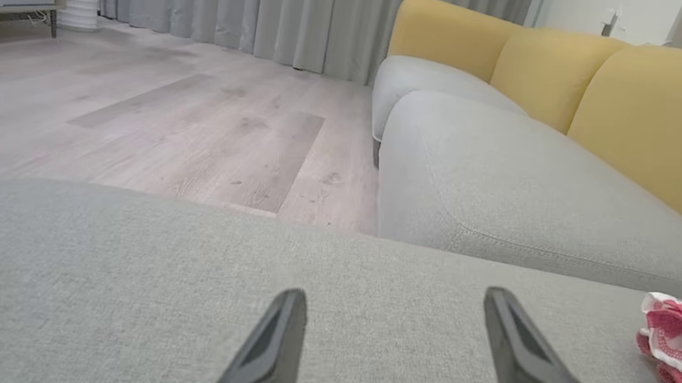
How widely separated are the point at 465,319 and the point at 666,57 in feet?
4.216

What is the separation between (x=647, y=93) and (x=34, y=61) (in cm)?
233.9

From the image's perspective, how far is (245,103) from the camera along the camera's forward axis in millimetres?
2269

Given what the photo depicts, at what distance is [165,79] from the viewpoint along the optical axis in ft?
7.768

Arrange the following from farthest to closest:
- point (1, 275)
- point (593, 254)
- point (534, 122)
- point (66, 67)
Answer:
point (66, 67) > point (534, 122) > point (593, 254) > point (1, 275)

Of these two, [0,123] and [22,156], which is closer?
[22,156]

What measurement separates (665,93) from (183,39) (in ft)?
10.696

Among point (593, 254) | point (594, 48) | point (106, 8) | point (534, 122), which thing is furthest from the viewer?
point (106, 8)

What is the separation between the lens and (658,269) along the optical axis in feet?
1.861

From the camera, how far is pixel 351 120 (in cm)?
247.5

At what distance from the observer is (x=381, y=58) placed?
3651mm

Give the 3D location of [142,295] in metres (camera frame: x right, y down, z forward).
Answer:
(-0.109, 0.058, 0.257)

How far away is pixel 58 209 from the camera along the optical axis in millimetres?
348

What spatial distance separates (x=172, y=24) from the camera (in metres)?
3.665

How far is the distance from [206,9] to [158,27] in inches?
15.10

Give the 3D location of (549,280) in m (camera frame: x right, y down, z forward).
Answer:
(0.189, 0.079, 0.390)

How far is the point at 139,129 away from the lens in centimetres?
164.3

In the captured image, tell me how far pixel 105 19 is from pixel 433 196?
3.665m

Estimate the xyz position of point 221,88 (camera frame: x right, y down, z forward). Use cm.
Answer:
(-59.0, -50.7, 247.3)

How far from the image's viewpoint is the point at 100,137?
149.9 cm

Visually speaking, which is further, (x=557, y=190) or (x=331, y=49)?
(x=331, y=49)

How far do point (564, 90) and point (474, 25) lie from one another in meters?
1.145
